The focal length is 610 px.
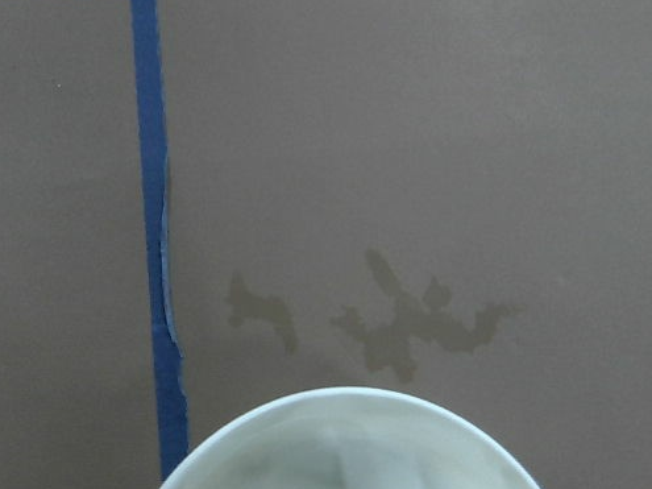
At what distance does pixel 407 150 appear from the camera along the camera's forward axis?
228 millimetres

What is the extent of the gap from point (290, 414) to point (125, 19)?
15.8 cm

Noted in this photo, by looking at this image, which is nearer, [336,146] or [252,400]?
[252,400]

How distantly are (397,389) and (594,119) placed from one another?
0.420ft

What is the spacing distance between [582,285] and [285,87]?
130 millimetres

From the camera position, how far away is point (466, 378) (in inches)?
8.38

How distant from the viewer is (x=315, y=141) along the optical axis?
0.23m

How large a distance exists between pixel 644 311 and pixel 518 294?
0.152 feet

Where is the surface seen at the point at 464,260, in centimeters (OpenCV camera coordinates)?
(4.9, 0.6, 22.2)

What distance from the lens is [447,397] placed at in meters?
0.21

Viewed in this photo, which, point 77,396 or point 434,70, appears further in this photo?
point 434,70

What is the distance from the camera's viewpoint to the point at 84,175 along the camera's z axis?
8.48 inches

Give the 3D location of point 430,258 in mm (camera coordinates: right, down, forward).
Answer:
(37, 5, 220)

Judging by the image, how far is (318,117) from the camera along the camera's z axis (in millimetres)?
228

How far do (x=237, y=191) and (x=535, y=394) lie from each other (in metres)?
0.13

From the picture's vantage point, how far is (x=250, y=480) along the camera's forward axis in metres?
0.19

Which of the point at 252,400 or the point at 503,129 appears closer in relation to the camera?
the point at 252,400

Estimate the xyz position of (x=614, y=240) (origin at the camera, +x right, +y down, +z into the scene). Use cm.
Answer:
(10.6, -0.1, 22.8)

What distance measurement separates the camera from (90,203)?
21.4cm

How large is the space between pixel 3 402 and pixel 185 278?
0.233 feet

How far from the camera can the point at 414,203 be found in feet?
0.74
